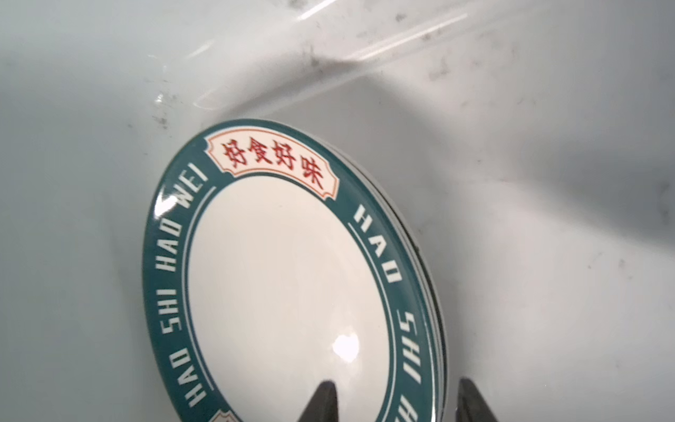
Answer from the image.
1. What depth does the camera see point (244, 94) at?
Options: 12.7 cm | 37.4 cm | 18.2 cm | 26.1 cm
18.2 cm
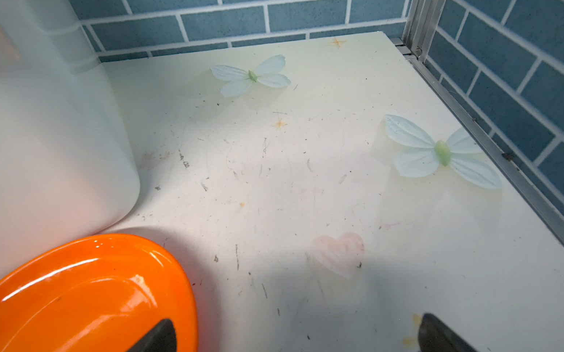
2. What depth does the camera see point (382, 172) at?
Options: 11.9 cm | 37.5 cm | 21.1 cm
21.1 cm
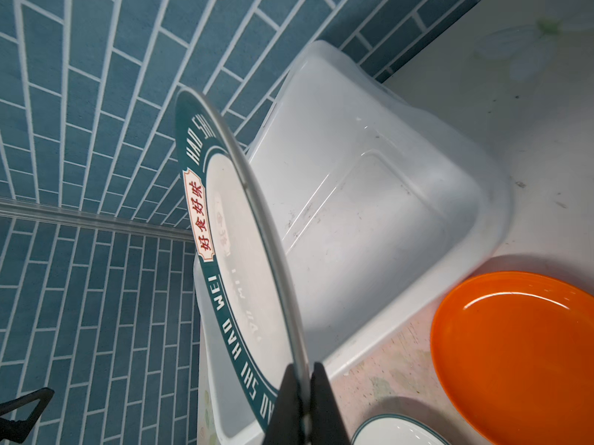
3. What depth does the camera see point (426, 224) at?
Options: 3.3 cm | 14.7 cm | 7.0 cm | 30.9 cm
30.9 cm
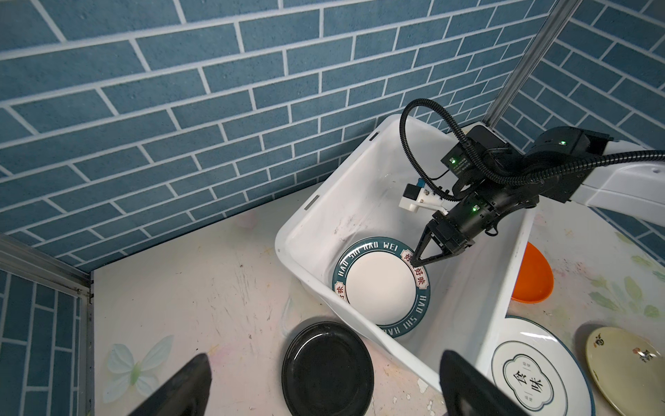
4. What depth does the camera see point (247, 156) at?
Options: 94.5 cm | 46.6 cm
46.6 cm
